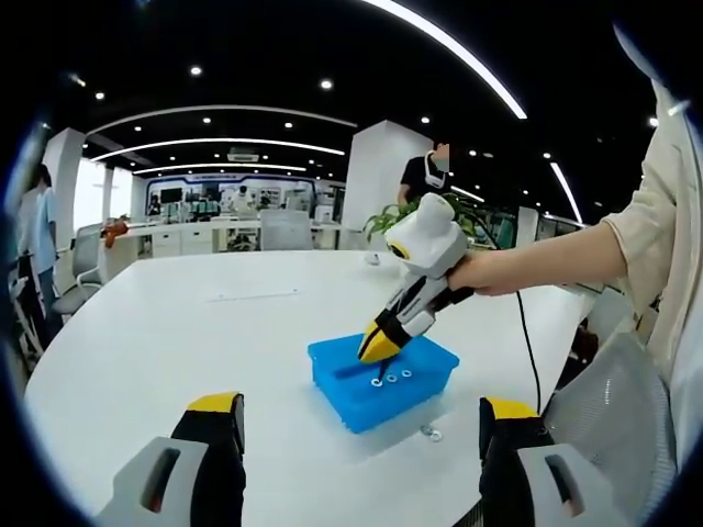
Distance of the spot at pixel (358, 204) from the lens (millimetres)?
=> about 3319 mm
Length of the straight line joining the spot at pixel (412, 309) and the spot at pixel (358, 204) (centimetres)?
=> about 332.2 cm
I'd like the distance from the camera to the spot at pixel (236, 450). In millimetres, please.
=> about 63 mm
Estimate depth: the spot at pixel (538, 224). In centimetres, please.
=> about 425.0 cm
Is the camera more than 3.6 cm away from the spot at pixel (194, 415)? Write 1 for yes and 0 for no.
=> 1
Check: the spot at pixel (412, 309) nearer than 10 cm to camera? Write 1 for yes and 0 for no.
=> 0
